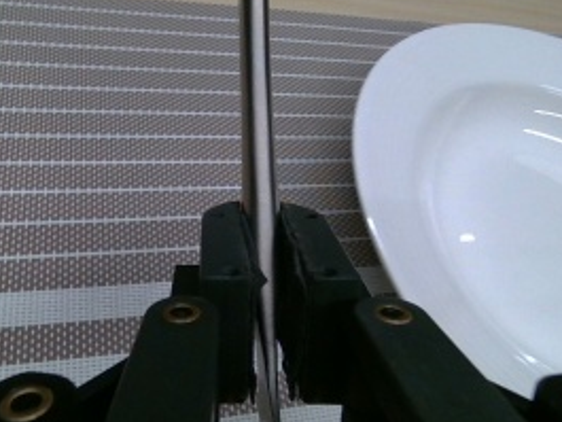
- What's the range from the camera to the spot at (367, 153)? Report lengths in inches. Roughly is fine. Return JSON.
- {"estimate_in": 6}
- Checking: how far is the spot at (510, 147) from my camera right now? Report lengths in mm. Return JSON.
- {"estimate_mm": 231}
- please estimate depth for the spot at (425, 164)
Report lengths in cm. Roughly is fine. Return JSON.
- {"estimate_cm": 20}
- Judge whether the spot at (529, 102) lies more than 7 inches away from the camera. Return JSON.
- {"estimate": true}
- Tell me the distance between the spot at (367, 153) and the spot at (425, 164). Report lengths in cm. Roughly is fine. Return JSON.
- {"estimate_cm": 4}
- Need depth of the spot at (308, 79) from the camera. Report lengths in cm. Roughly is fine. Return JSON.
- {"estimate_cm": 23}
